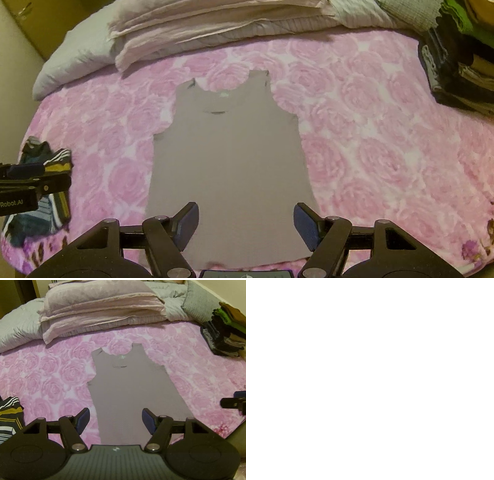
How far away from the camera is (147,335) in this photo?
700mm

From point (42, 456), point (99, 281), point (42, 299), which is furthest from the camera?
point (42, 299)

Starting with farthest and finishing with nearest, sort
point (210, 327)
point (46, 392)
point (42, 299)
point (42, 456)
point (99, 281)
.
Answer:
point (42, 299), point (210, 327), point (99, 281), point (46, 392), point (42, 456)

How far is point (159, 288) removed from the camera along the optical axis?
913mm

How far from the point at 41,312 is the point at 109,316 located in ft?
1.211

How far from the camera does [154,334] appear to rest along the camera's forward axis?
0.709 metres

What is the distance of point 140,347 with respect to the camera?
63.9 centimetres

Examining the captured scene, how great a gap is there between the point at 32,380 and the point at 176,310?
100.1 cm

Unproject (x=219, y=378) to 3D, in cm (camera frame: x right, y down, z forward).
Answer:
(55.7, -1.0, 57.0)

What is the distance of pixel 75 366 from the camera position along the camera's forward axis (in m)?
0.545

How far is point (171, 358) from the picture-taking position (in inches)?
24.23

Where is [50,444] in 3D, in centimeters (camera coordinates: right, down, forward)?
(-4.0, 3.6, 5.5)

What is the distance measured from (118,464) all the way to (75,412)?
42.9cm

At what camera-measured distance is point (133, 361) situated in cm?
58.1

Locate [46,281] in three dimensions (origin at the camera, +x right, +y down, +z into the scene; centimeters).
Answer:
(-113.3, -149.0, 120.4)

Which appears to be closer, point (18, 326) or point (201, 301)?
point (18, 326)

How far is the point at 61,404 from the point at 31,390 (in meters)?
0.185

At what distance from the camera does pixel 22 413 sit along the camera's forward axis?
0.389 meters

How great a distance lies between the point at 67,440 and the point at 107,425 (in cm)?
37.7

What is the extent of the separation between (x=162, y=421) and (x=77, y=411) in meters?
0.405

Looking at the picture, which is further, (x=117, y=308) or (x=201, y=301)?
(x=201, y=301)

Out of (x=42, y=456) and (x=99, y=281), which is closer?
(x=42, y=456)

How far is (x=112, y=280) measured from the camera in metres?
0.562
